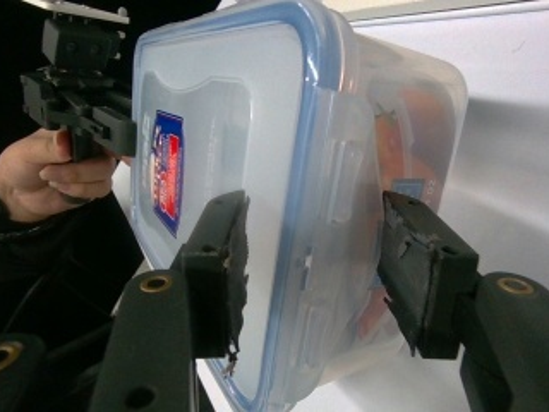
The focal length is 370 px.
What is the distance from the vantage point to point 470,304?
0.067m

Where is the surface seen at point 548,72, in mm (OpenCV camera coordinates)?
(112, -54, 151)

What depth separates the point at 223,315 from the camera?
0.069 m

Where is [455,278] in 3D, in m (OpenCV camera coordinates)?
(0.034, 0.014, 0.070)

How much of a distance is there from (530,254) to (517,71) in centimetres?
8.4

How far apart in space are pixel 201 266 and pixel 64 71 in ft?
0.981

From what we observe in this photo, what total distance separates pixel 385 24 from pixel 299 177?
0.688 ft

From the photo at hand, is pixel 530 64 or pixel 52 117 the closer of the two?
pixel 530 64

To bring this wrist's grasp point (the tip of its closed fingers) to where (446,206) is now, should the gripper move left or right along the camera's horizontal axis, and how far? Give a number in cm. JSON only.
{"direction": "right", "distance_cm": 6.4}

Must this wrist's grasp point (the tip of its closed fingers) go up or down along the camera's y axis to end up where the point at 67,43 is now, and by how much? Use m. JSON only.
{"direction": "up", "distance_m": 0.130}

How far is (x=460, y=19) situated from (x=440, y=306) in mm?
185

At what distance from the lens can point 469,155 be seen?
0.528 feet

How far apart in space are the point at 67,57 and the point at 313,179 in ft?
0.957

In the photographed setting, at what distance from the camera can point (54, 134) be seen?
0.285 meters

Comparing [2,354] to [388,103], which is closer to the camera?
[2,354]

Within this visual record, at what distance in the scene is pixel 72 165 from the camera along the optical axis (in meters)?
0.305

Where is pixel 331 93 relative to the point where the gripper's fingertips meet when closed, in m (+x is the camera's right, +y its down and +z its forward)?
(0.002, -0.029, -0.039)

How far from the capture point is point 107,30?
304 millimetres

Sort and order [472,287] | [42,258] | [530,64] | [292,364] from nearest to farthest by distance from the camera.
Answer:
[472,287], [292,364], [530,64], [42,258]

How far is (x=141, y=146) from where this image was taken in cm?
23.5

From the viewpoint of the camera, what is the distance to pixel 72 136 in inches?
11.28

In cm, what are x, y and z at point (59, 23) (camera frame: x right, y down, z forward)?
(-16.1, -13.7, 27.8)

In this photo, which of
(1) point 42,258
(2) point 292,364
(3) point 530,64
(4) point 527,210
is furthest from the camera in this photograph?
(1) point 42,258

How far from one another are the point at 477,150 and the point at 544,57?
0.153ft

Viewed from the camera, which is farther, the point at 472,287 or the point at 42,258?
the point at 42,258

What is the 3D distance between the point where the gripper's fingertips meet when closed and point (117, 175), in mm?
489

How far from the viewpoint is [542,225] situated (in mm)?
130
